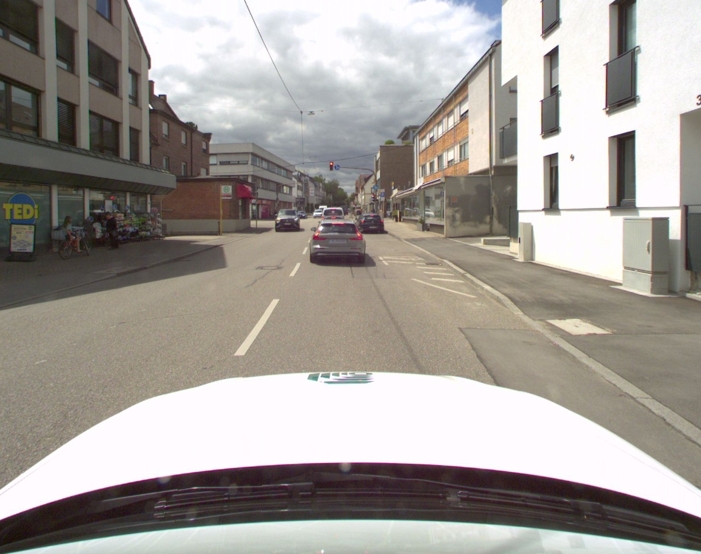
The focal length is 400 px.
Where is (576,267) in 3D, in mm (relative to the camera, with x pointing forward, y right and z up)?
(10665, 5832, 303)

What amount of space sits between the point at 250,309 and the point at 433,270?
6.68m

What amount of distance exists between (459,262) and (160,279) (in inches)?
341

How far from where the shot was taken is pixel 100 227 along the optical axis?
628 inches

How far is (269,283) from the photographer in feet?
30.0

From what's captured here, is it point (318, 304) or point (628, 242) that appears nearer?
point (318, 304)

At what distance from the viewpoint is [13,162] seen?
11.2 metres

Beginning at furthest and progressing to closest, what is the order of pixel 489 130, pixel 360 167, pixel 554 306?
pixel 360 167
pixel 489 130
pixel 554 306

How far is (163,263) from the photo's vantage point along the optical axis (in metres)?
13.9

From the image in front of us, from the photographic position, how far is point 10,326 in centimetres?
595

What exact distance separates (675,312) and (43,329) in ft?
30.6

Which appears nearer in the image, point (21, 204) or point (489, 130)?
point (21, 204)

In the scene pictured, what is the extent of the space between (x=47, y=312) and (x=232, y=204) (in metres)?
24.9

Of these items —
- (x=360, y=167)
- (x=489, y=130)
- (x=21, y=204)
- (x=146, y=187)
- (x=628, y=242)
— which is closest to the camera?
(x=628, y=242)

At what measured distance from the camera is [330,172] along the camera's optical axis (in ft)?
137

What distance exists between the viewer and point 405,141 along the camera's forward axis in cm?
5873

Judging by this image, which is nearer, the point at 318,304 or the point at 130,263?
the point at 318,304

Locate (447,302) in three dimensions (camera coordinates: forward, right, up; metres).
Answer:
(7.34, 1.71, -0.43)

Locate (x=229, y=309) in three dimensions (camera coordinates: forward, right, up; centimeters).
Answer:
(666, -202, -52)

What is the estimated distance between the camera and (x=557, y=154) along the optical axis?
11106 millimetres

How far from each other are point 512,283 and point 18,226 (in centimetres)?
1430

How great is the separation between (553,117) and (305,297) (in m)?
8.82

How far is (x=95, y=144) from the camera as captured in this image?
56.3 feet
